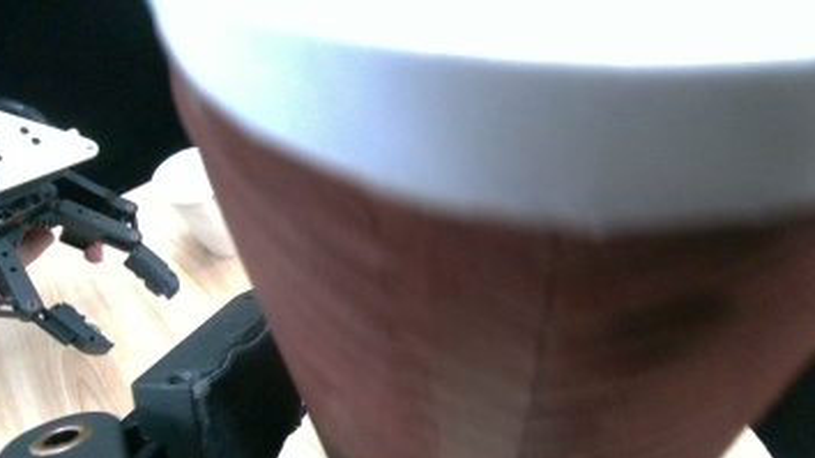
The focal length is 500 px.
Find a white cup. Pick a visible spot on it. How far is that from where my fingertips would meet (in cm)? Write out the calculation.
Where the fingertips would meet: at (512, 305), depth ≈ 11.2 cm
White cup: at (180, 180), depth ≈ 46.8 cm
Forward = object depth - fingertip depth = 46.8 - 11.2 = 35.6 cm
Right of the fingertips ≈ -28.4 cm
Down from the fingertips ≈ -9.6 cm
Straight-line distance = √(forward² + right² + down²) = √(35.6² + (-28.4)² + (-9.6)²) = 46.5 cm
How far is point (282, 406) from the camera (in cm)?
7.9
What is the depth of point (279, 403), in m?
0.079
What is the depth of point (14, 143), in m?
0.265
